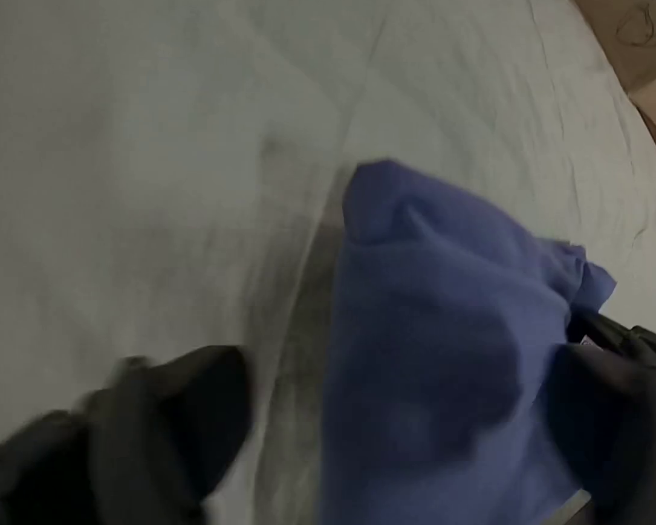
Q: what depth is the spot at pixel (253, 224) at
A: 14.7 centimeters
Q: Compared to the spot at pixel (268, 250), how much farther from the lens is the spot at pixel (585, 133)?
A: 15.9 centimeters
Q: Work out how far the spot at pixel (620, 276) is from the camera's viewpoint.
A: 27.0 centimeters
